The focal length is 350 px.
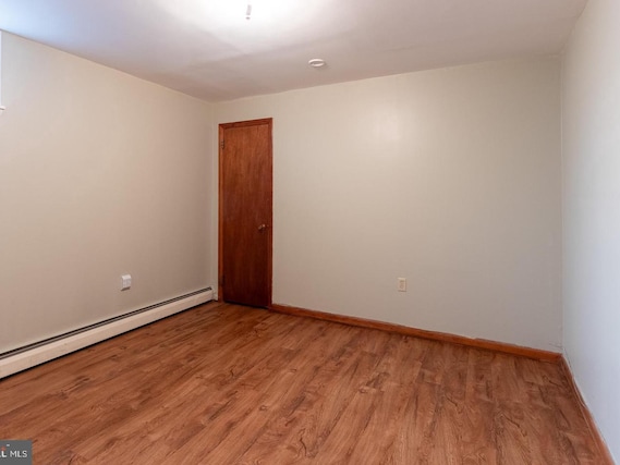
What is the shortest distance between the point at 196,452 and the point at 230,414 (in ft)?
1.08

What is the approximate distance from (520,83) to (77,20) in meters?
3.21

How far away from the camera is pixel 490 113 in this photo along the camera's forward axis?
2.90m

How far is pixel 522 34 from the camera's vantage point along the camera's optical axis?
7.85 feet

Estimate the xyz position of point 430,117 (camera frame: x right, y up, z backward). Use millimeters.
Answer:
(1072, 1025, -3117)

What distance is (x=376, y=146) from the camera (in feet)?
11.0

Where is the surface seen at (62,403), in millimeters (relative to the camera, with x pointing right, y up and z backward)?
(-1498, -1035, -2094)

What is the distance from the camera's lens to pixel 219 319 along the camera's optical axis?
3668 millimetres

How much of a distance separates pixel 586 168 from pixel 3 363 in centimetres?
394

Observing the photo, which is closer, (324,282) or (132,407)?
(132,407)

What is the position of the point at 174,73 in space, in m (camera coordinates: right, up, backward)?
(-1.24, 1.46, -3.18)

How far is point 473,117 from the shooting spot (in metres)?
2.96

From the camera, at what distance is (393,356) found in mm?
2834

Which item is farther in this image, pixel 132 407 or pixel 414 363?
pixel 414 363

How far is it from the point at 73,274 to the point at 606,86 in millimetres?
3748

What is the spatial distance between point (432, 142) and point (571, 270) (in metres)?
1.46

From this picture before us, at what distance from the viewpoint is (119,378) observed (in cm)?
241

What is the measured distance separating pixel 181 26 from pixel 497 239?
112 inches

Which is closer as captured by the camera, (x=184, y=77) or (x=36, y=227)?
(x=36, y=227)

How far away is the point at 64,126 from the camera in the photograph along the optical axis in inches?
108

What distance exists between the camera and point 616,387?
1.59 m

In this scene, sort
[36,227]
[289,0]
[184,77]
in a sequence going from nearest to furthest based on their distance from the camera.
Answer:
[289,0]
[36,227]
[184,77]

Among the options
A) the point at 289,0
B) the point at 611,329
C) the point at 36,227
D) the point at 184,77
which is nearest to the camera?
the point at 611,329
